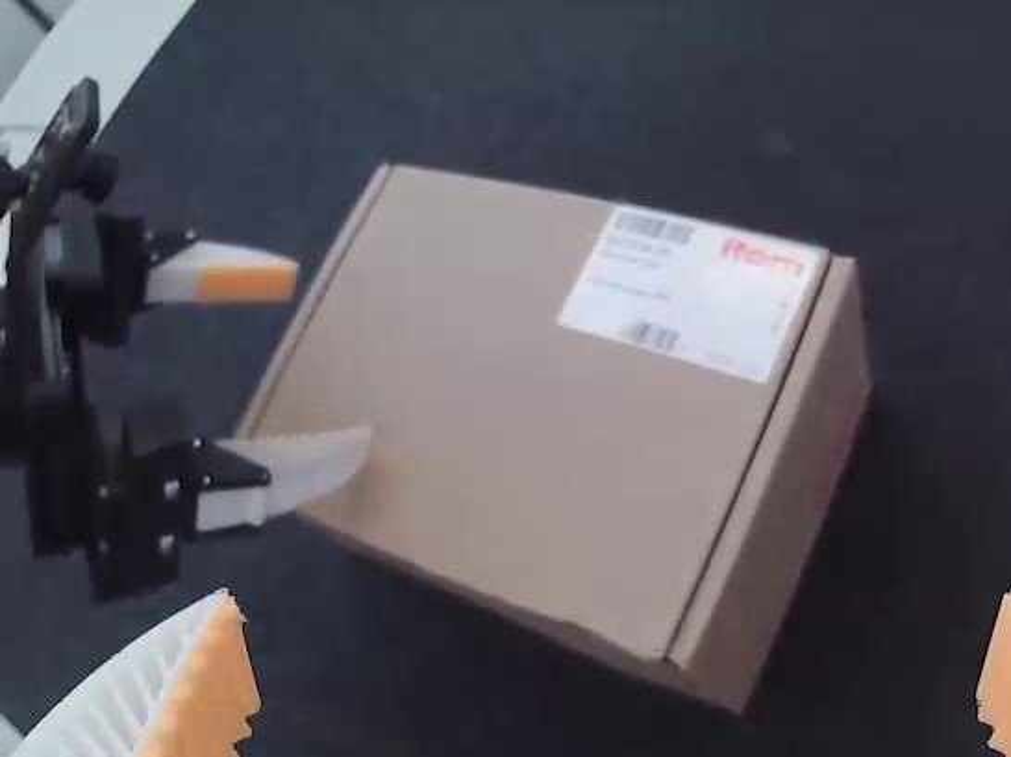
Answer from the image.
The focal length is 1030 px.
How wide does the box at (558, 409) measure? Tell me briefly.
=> 12.9 cm or so.
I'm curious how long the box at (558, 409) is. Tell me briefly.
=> It measures roughly 19.3 cm.
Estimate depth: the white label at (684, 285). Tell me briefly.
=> Looks like 29.0 cm.
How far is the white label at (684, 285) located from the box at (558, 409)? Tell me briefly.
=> They're about 5.1 cm apart.
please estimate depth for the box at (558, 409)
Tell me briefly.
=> About 28.7 cm.
